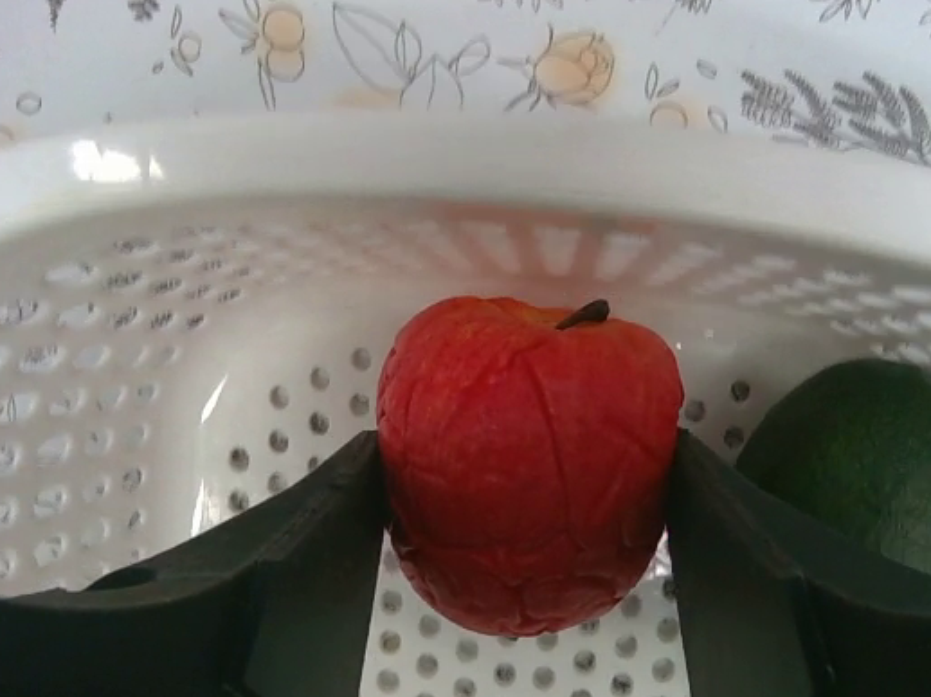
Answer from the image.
Tell me the width of the red fruit in the real world. A rough figure will do.
Answer:
Close to 2 in.
Compare the depth of the red fruit and the white basket; which is closer to the camera?
Answer:
That would be the red fruit.
